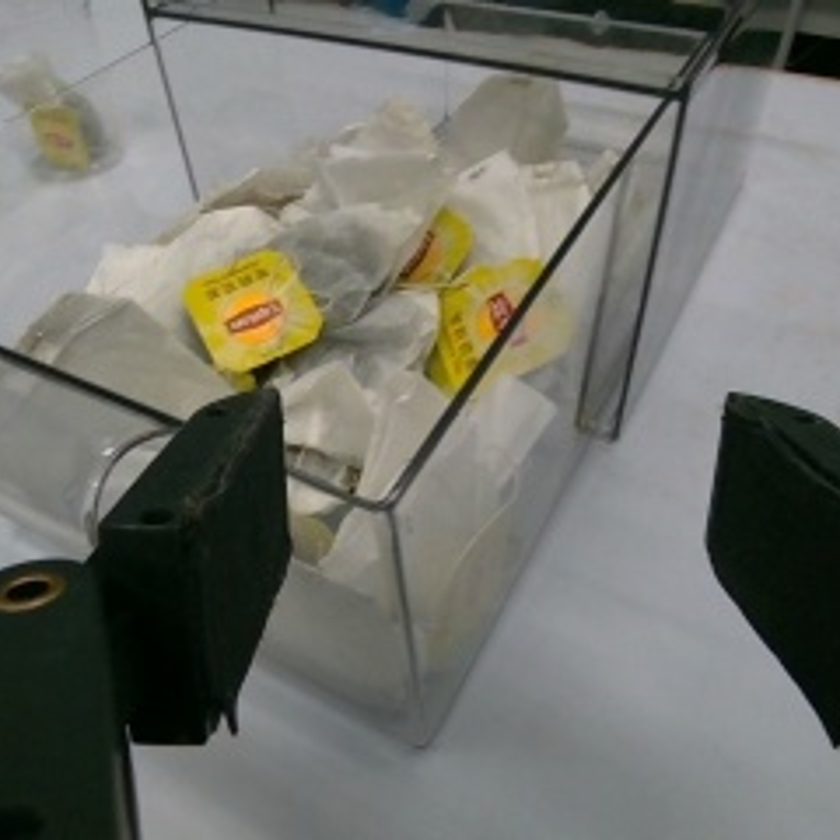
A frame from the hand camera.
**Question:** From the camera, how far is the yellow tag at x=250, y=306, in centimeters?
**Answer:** 18.6

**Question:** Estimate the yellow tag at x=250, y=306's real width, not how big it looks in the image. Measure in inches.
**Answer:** 1.1

